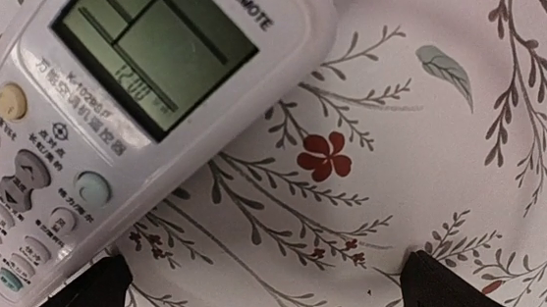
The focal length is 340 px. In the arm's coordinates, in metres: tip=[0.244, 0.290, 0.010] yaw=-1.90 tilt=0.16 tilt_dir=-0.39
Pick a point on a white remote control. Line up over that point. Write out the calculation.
White remote control: at (175, 20)
Where the gripper would land: (262, 275)
Offset right in the picture ≈ -0.014 m
Offset up in the picture ≈ 0.075 m
Picture right, in the arm's axes = (cos(yaw), sin(yaw)) = (cos(-1.90), sin(-1.90)) = (-0.323, -0.946)
Picture up, in the arm's axes = (-sin(yaw), cos(yaw)) = (0.946, -0.323)
Move = offset right · picture right + offset up · picture up = -0.014 · (-0.323, -0.946) + 0.075 · (0.946, -0.323) = (0.075, -0.011) m
Target = tip + move = (0.244, 0.290) + (0.075, -0.011) = (0.319, 0.279) m
Distance to move = √(0.075² + (-0.011)²) = 0.076 m
Already lined up (within 0.02 m)? 0.076 ≥ 0.02, so no
